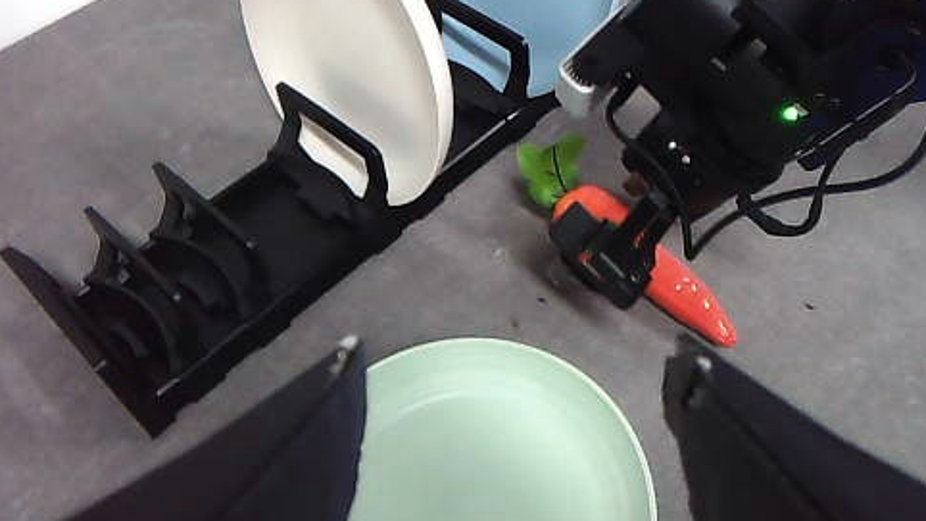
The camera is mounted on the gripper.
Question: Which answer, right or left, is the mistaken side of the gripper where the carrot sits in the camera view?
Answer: Left

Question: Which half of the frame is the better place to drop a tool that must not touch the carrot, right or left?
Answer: Left

